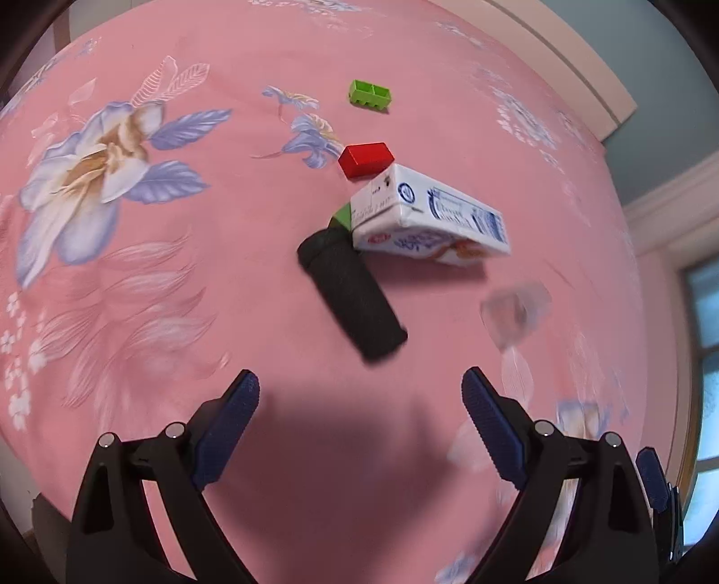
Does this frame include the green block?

yep

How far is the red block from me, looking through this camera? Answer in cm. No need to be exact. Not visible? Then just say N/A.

19

